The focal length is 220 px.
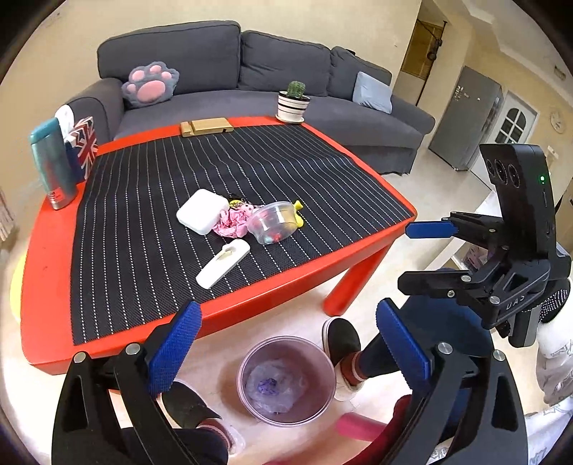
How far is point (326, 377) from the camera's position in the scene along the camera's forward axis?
0.436 meters

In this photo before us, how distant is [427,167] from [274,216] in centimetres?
259.7

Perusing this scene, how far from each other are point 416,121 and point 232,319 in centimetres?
195.5

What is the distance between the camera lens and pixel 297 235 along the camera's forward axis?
0.294 m

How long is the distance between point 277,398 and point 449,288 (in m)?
0.566

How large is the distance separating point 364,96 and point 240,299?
1684mm

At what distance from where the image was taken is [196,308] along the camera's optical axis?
10.5 centimetres

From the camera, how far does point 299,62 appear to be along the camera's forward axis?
1.029 meters

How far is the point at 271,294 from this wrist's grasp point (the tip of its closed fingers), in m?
0.111

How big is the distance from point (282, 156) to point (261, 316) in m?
0.497

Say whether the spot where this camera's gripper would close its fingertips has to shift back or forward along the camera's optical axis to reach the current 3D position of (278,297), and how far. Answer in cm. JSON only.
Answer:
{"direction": "forward", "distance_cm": 11.9}

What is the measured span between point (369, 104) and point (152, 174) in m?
1.638

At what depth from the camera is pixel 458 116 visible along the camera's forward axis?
2154mm

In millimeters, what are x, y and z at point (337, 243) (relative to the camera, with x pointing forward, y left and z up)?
(300, -67, -1)

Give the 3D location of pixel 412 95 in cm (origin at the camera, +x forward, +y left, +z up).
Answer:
(256.4, -199.6, 238.3)

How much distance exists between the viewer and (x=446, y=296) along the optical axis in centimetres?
11.4

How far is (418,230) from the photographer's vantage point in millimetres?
205

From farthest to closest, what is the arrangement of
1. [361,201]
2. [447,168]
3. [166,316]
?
[447,168] → [361,201] → [166,316]

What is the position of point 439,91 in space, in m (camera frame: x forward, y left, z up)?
(2.184, -2.321, 2.342)

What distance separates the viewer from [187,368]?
0.521 meters

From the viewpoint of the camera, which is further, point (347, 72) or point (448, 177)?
point (448, 177)

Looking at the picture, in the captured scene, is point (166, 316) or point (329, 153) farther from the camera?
point (329, 153)

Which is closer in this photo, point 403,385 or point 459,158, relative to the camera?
point 403,385

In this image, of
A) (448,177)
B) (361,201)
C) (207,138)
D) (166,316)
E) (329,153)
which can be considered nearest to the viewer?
(166,316)

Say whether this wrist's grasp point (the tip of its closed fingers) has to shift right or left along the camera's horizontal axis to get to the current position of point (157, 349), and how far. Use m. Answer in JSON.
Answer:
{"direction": "left", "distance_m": 0.051}

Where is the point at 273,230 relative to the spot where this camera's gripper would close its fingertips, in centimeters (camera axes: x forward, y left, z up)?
(10.9, 1.7, 4.8)

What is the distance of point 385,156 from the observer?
138.9cm
